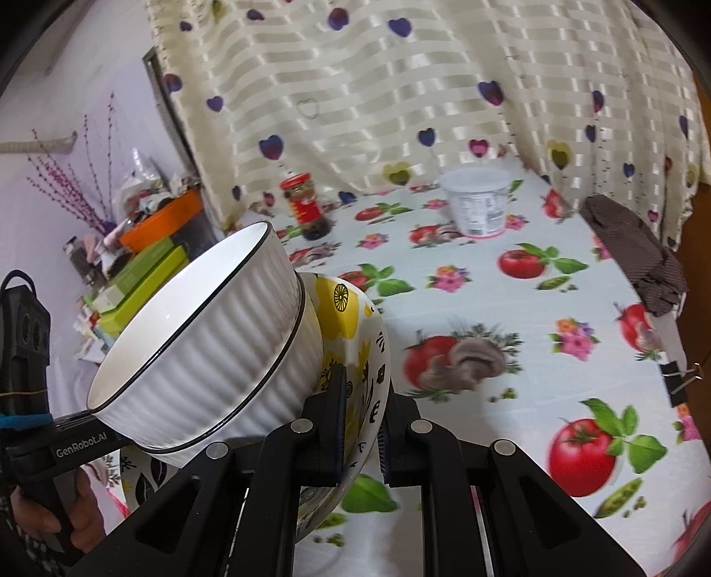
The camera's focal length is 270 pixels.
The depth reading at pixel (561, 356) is 0.201 m.
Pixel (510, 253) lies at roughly 0.332 m from the camera.
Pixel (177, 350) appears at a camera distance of 0.067 m.
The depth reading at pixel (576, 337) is 0.206 m.
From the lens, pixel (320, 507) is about 0.073 m away.
